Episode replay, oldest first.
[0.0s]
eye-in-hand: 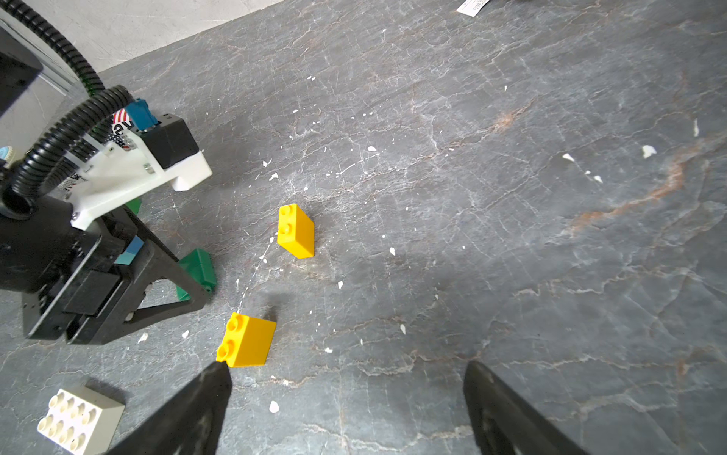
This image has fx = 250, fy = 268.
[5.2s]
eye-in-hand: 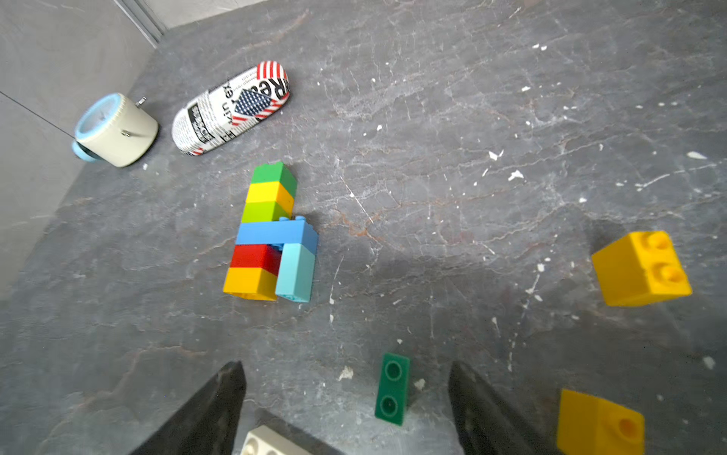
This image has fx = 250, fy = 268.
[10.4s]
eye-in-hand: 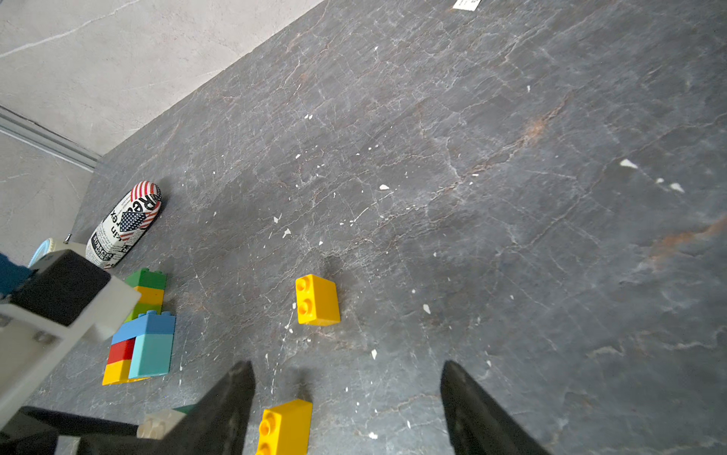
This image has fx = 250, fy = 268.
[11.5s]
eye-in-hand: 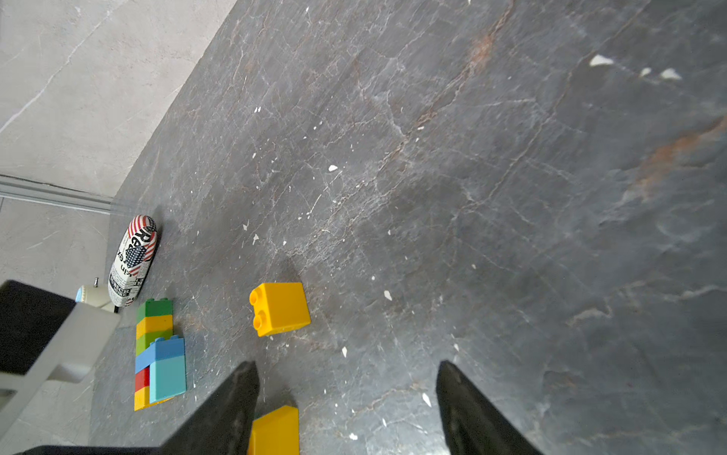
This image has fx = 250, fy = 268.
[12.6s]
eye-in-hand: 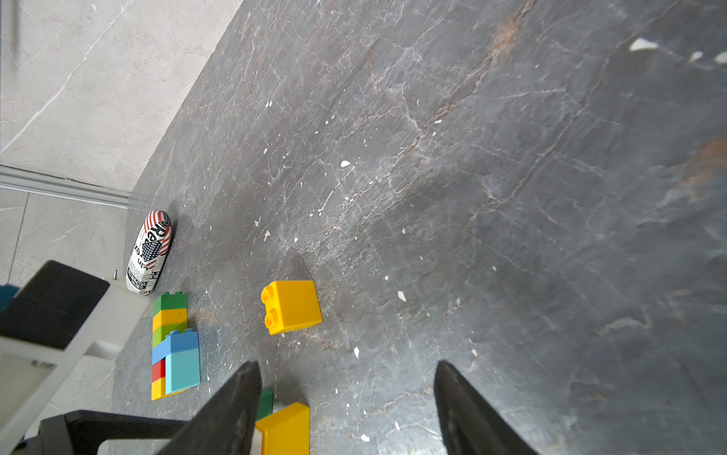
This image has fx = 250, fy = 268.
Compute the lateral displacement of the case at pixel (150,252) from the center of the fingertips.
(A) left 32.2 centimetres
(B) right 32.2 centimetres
(A) left 32.2 centimetres
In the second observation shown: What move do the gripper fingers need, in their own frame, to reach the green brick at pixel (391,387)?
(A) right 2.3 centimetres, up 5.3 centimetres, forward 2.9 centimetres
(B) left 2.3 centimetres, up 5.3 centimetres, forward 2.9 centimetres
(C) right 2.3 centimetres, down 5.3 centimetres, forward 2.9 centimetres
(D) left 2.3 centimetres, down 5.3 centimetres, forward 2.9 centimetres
(C) right 2.3 centimetres, down 5.3 centimetres, forward 2.9 centimetres
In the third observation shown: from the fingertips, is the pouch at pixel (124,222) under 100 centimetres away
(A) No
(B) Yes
(B) Yes
